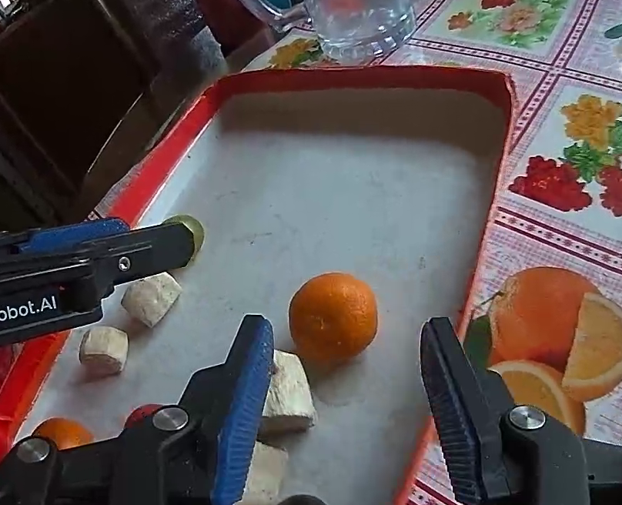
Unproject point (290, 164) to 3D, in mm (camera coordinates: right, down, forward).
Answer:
(-12, -52, 277)

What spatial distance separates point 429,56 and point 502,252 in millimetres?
173

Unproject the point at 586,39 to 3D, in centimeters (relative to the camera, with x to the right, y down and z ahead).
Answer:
(18.5, -14.0, 25.7)

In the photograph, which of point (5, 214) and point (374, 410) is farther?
point (5, 214)

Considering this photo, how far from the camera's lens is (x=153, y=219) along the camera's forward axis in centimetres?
28.6

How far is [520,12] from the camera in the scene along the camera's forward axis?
29.5 cm

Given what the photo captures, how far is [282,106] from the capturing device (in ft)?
0.995

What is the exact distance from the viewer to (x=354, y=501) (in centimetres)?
15.6

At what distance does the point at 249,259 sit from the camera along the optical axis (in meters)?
0.244

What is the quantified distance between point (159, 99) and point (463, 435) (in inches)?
19.20

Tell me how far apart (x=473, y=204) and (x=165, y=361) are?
168 mm

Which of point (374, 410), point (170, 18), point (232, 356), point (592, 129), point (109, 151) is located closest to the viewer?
point (232, 356)

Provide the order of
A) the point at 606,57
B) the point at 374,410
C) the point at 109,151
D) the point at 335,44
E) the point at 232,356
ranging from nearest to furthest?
the point at 232,356, the point at 374,410, the point at 606,57, the point at 335,44, the point at 109,151

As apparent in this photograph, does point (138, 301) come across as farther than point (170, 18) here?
No

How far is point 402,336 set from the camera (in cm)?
19.0

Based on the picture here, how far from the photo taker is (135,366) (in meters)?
0.228

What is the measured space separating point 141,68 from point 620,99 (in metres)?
0.670

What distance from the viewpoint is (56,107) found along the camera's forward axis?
104.3 cm

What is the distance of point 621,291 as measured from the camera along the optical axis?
164 mm

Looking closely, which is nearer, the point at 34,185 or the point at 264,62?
the point at 264,62

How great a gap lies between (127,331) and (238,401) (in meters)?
0.176

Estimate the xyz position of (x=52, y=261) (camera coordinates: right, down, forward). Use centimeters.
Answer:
(-7.8, 0.4, 12.8)

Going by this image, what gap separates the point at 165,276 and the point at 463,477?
0.615 feet
